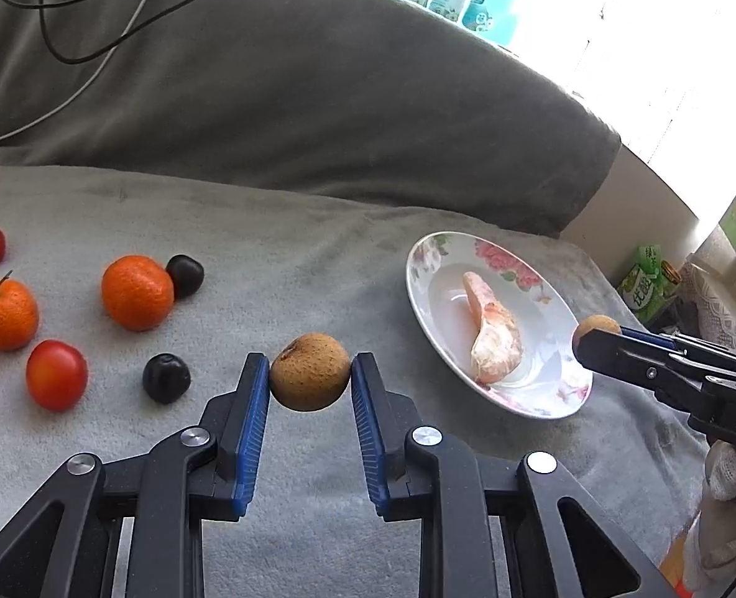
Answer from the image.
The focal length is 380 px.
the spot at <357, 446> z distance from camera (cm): 19.0
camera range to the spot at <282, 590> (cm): 12.3
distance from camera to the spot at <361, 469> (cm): 18.2
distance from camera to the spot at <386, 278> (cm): 29.6
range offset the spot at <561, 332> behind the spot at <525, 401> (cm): 7.3
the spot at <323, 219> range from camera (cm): 31.3
